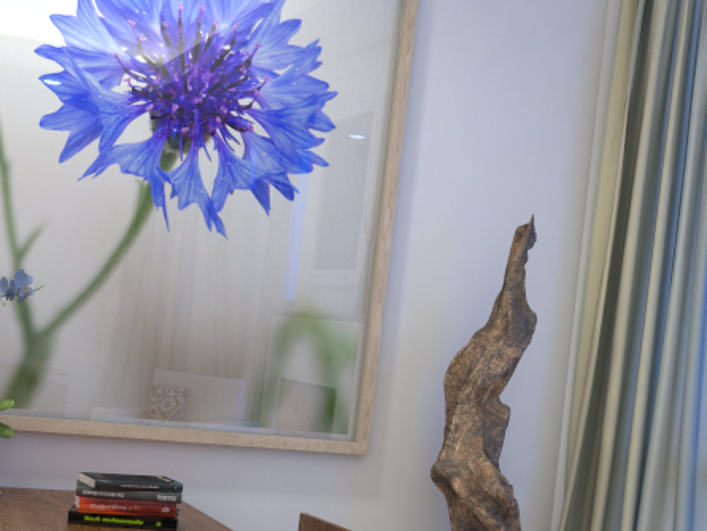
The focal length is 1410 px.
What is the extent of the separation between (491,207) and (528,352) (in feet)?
1.33

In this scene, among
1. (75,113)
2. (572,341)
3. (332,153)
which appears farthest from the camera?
(572,341)

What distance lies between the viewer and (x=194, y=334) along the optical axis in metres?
3.47

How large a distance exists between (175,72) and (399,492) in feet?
3.94

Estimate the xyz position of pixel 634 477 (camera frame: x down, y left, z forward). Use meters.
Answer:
(0.56, -0.74, 3.64)

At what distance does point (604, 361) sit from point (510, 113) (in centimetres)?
72

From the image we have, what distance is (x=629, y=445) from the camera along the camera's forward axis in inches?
144

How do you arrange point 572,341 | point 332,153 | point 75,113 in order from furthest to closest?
point 572,341, point 332,153, point 75,113

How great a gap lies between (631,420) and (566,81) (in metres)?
0.94

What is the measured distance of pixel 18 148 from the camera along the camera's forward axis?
334 centimetres

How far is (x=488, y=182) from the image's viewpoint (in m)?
3.76

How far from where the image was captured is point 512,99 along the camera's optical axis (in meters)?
3.79

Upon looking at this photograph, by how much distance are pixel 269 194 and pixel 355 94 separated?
1.13 ft

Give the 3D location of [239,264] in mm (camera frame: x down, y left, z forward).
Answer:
(-1, 277, 3510)

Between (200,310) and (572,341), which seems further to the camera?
(572,341)

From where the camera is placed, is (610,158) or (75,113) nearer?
(75,113)

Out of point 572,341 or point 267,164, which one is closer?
point 267,164

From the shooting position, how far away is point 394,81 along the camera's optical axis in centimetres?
366

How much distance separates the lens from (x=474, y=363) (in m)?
3.49

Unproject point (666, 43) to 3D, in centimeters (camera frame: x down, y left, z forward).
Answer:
(-60, -84, 375)

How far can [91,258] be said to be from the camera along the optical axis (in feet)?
11.1

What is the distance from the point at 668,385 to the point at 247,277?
1.13 meters

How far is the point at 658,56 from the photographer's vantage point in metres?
3.73
